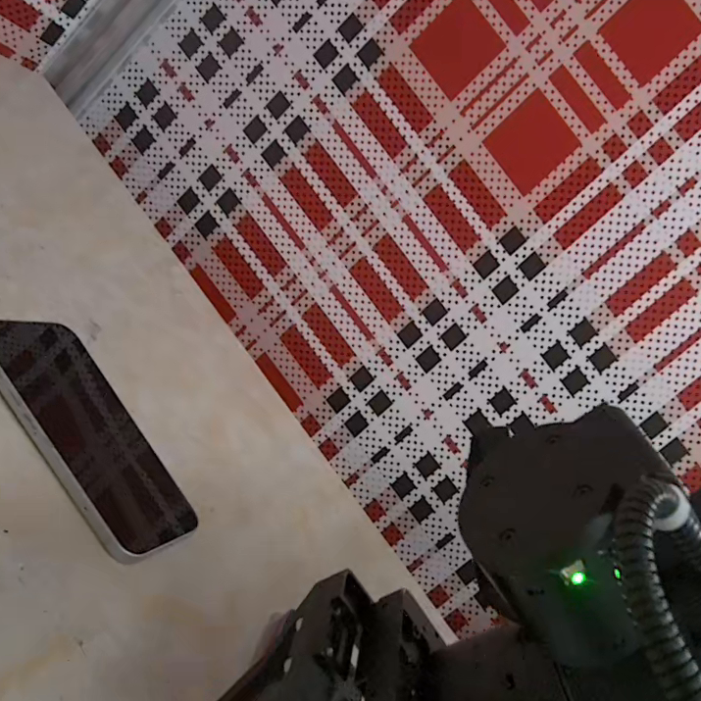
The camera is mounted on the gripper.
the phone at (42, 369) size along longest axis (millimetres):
149
